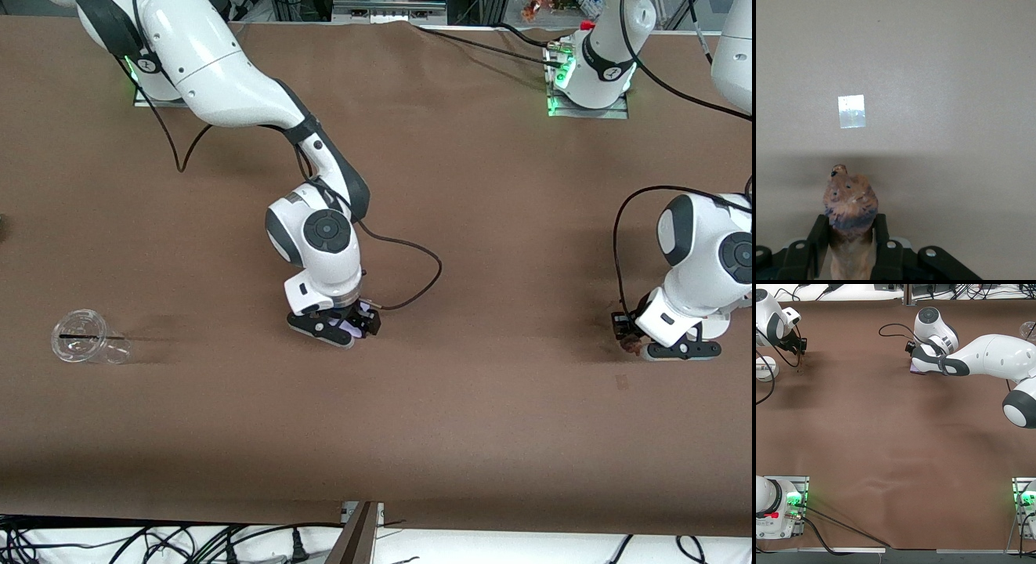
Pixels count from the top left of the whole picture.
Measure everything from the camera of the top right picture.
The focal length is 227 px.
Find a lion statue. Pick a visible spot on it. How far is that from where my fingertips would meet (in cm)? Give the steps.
Where the fingertips would meet: at (850, 227), depth ~ 16.4 cm
Lion statue: at (849, 204), depth ~ 13.1 cm
Forward = object depth - fingertip depth = 13.1 - 16.4 = -3.3 cm
Right of the fingertips ~ 0.1 cm
Down from the fingertips ~ -2.6 cm
Total distance = sqrt(forward**2 + right**2 + down**2) = sqrt((-3.3)**2 + 0.1**2 + (-2.6)**2) = 4.2 cm
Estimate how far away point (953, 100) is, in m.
0.207
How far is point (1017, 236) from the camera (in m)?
0.213
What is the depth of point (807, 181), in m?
0.211
